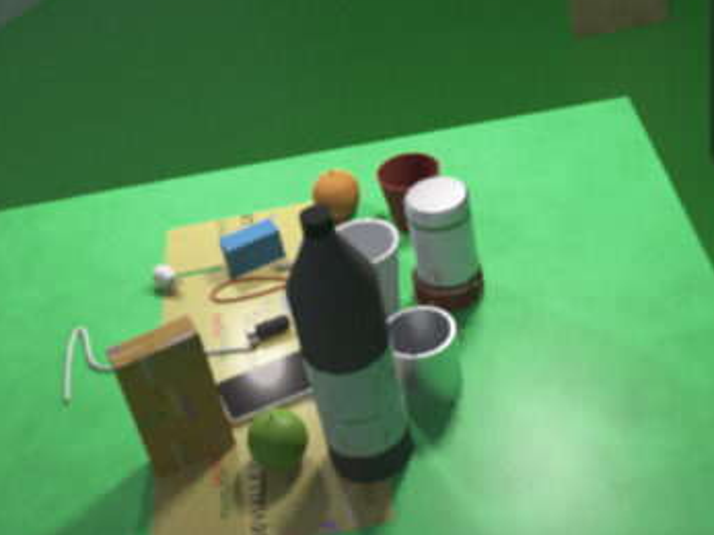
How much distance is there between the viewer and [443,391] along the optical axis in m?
1.305

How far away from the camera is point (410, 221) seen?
137.7 cm

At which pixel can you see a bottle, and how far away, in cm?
(348, 352), 113.9 cm

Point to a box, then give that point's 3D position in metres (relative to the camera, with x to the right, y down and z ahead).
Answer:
(171,396), at (-0.188, 0.130, 1.255)

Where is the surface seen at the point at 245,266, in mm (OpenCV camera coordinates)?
(-140, -1, 1552)

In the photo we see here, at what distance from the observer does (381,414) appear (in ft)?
3.933

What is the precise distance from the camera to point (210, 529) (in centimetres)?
124.1

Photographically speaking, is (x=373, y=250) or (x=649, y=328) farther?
(x=373, y=250)

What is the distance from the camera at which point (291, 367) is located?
1395 mm

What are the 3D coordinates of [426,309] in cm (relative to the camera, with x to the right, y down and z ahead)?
(7.6, 4.6, 132.5)

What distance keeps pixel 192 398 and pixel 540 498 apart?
0.367m

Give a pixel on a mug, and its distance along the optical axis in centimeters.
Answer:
[431,371], 128.1 centimeters

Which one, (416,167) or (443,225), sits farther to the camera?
(416,167)

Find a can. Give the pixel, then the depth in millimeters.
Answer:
(443, 231), 1360 millimeters

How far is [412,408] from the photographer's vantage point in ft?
4.330

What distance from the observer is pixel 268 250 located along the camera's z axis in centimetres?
155.4

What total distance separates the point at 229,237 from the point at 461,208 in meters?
0.341

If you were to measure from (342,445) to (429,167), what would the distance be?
0.468 metres

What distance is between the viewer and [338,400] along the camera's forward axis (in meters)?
1.179

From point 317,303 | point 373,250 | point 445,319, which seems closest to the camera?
point 317,303

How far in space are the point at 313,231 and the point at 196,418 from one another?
0.302 m
